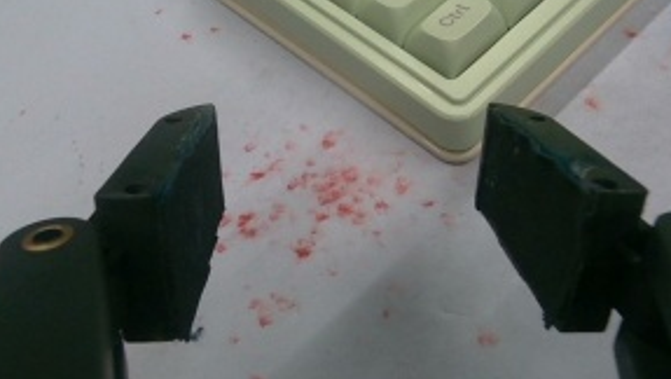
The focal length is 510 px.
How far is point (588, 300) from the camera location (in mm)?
87

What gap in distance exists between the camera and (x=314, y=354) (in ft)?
0.590

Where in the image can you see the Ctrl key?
(454, 19)

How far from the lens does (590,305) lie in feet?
0.286

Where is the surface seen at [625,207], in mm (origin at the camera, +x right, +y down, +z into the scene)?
(45, 3, 80)

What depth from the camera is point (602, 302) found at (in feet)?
0.285

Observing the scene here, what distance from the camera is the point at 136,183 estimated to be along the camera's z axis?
80mm

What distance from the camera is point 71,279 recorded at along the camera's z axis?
67 mm

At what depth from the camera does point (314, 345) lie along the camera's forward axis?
0.181 metres

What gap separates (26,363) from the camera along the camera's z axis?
0.054m
